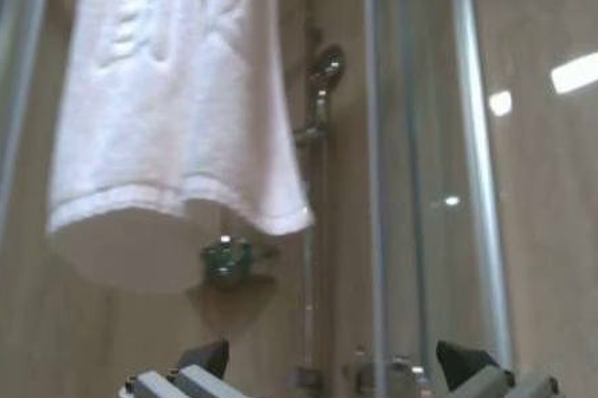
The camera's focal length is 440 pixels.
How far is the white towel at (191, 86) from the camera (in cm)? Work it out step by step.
True size ≈ 20.7 cm
Edge pixels: (66, 86), (282, 86)
Apparent size = 282 − 66 = 216 px
Depth = focal length × true size ÷ apparent size = 440 × 20.7 ÷ 216 = 42.2 cm
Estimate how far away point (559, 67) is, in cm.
95.1
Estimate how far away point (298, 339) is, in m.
1.255
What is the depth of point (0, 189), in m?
0.571
